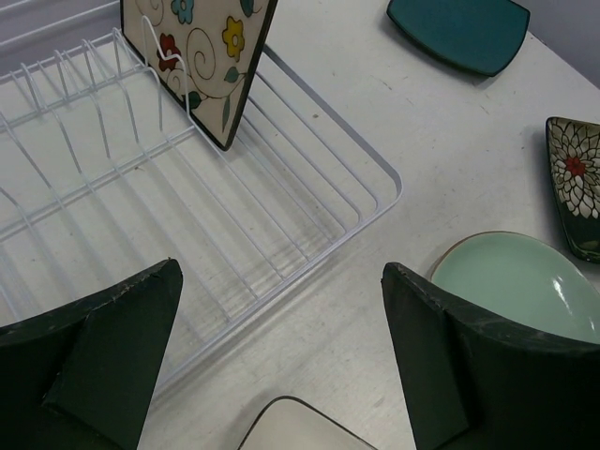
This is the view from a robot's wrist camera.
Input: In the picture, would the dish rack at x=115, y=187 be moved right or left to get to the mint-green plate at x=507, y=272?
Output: Right.
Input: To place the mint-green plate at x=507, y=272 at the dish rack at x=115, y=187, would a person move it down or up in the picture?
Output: Up.
